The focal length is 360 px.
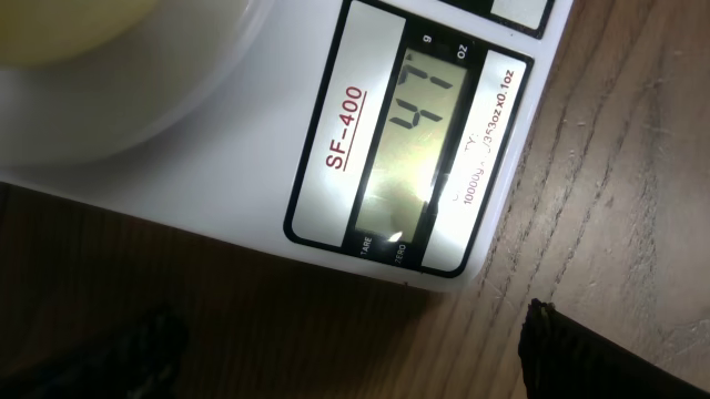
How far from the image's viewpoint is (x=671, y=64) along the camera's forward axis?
119 millimetres

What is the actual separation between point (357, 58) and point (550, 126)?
7.1 cm

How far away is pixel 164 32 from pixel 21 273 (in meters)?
0.10

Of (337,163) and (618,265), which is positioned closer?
(337,163)

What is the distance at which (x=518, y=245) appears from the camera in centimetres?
12.6

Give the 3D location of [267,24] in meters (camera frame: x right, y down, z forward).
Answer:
(-0.023, -0.045, 0.092)

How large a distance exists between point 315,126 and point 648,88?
4.44 inches

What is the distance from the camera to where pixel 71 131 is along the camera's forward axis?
0.271ft

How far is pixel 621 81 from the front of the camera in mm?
119

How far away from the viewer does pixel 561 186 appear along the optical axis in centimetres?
12.4

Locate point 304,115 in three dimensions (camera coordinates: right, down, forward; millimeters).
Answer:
(-14, -23, 96)

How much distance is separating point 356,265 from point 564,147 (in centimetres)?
8.1

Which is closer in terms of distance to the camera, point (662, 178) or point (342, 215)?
point (342, 215)

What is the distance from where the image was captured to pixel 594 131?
121mm

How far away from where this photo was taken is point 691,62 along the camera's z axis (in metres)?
0.12

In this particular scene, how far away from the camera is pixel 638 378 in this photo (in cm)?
6.1

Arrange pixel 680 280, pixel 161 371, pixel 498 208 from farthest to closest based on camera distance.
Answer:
pixel 680 280
pixel 498 208
pixel 161 371
